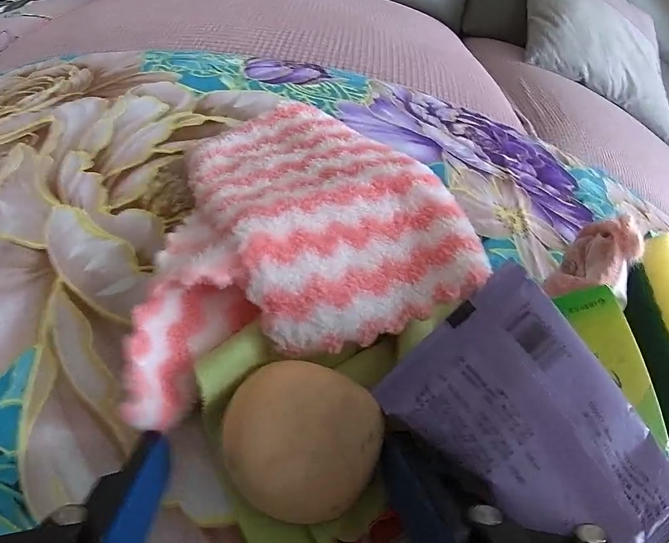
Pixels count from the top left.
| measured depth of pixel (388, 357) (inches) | 5 |
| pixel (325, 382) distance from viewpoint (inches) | 4 |
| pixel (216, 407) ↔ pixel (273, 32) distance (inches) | 16 |
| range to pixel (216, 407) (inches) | 4 |
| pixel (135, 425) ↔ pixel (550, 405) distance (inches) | 5 |
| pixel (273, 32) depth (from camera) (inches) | 14 |
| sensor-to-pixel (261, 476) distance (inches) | 4 |
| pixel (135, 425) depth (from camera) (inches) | 4 |
